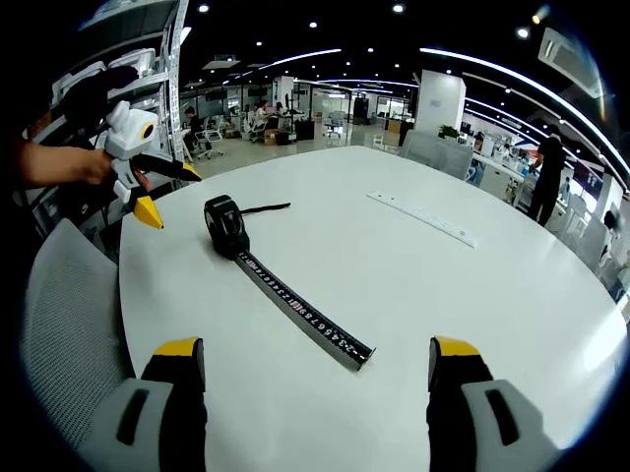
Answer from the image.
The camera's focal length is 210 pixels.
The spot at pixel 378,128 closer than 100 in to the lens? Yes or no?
no
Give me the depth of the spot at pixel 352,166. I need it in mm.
721
